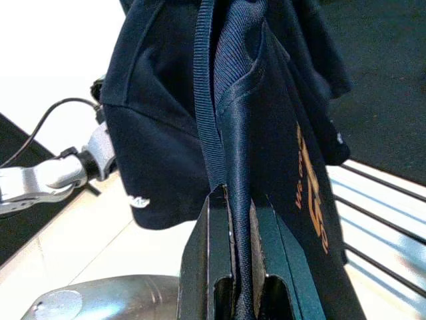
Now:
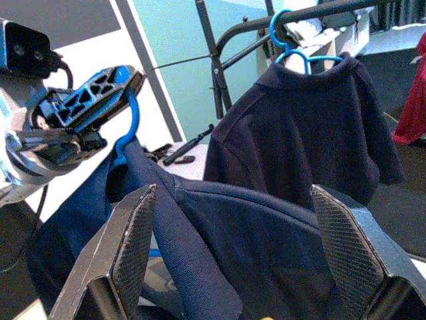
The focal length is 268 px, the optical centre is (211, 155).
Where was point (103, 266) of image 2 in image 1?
on the gripper
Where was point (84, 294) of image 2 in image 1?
on the gripper
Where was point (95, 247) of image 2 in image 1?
on the gripper
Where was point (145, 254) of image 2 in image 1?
on the gripper
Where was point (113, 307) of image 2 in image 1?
on the gripper
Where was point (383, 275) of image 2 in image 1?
on the gripper
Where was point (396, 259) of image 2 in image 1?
on the gripper
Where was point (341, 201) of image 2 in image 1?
on the gripper
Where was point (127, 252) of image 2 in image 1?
on the gripper
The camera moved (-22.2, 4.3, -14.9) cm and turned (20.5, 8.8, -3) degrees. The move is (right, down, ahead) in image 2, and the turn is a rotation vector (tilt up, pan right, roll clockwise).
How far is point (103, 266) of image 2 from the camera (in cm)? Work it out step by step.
Match in image 1: it moves with the camera, so can't triangulate
Depth by eye ≈ 6.8 cm
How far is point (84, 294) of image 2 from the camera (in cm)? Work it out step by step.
Match in image 1: it moves with the camera, so can't triangulate
Depth by eye ≈ 6.5 cm
